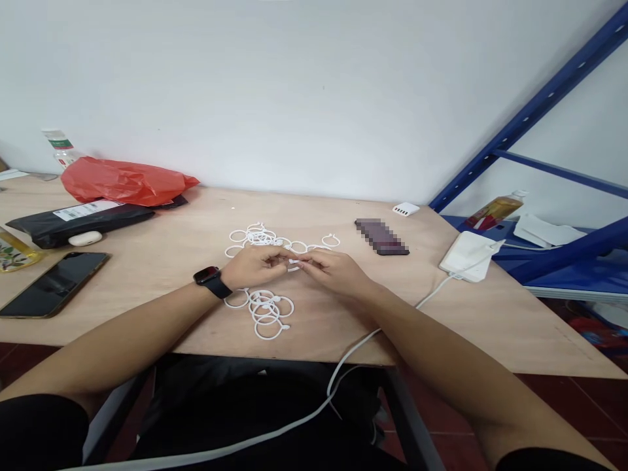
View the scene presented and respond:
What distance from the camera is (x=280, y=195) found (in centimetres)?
67.2

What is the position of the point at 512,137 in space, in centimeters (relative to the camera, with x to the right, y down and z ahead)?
(50.9, -34.2, 64.0)

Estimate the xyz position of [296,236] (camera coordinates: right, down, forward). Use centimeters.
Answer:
(-4.8, 0.5, 51.3)

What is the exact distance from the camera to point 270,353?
0.284 m

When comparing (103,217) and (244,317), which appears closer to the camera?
(244,317)

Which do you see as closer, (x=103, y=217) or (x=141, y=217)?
(x=103, y=217)

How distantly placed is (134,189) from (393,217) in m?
0.733

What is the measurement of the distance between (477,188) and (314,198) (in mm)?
600

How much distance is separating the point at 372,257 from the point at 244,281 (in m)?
0.325

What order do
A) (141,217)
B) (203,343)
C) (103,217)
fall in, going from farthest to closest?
(141,217) → (103,217) → (203,343)

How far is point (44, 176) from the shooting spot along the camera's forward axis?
1.720 ft

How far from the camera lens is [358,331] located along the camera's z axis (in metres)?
0.346

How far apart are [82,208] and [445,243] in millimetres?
939

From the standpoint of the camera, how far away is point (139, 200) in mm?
438

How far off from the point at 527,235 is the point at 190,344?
1.085 meters

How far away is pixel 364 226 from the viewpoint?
62.2 centimetres

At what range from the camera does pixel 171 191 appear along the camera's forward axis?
476 millimetres

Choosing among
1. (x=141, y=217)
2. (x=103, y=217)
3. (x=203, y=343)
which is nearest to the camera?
(x=203, y=343)

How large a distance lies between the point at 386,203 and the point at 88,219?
86.5 centimetres

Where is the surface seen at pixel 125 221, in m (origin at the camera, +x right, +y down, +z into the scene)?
(-0.445, -0.045, 0.402)

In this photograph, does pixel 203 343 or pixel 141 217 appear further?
pixel 141 217

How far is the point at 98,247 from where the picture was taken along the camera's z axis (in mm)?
350

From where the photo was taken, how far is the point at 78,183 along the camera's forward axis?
39.1cm
